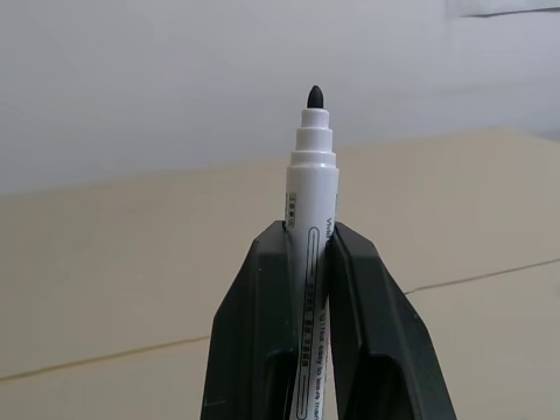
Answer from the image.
Of the two, the surface at [172, 131] and the uncapped marker at [310, 282], which one is farther back?
Answer: Comparing the surface at [172, 131] with the uncapped marker at [310, 282], the object at greater depth is the surface at [172, 131].
I need to know which of the surface at [406, 126] and the surface at [400, 309] is farther from the camera.
Answer: Of the surface at [406, 126] and the surface at [400, 309], the more distant from the viewpoint is the surface at [406, 126].
i need the depth for the surface at [420, 61]
A rough figure will do.
Answer: From the lens, the surface at [420, 61] is about 114cm away.
which one is more distant the surface at [394, 183] or the surface at [540, 303]
Answer: Of the surface at [394, 183] and the surface at [540, 303], the one farther from the camera is the surface at [394, 183].
How much distance separates the camera from the surface at [90, 272]? A rough figure will do.
Answer: Relative to the camera, the surface at [90, 272] sits at a depth of 51cm.
